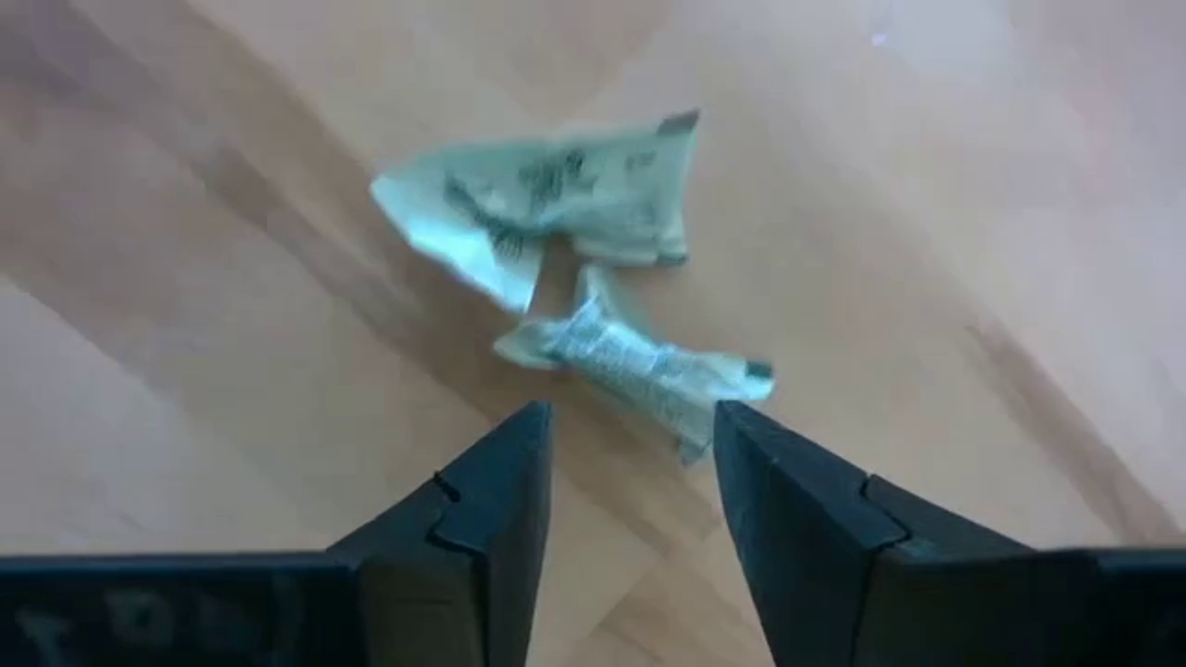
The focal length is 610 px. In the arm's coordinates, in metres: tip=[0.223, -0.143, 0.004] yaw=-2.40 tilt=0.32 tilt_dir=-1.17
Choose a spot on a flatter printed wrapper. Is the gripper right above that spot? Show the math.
Flatter printed wrapper: at (475, 202)
Going straight down, the gripper lands at: (631, 418)
Gap right in the picture ≈ -0.030 m
Gap up in the picture ≈ 0.041 m
Picture right, in the arm's axes = (cos(yaw), sin(yaw)) = (cos(-2.40), sin(-2.40)) = (-0.737, -0.675)
Picture up, in the arm's axes = (-sin(yaw), cos(yaw)) = (0.675, -0.737)
Move = gap right · picture right + gap up · picture up = -0.030 · (-0.737, -0.675) + 0.041 · (0.675, -0.737) = (0.050, -0.010) m
Goal = tip + move = (0.223, -0.143) + (0.050, -0.010) = (0.273, -0.153) m
Distance to move = √(0.050² + (-0.010)²) = 0.051 m
Lined up (within 0.02 m)? 0.051 ≥ 0.02, so no
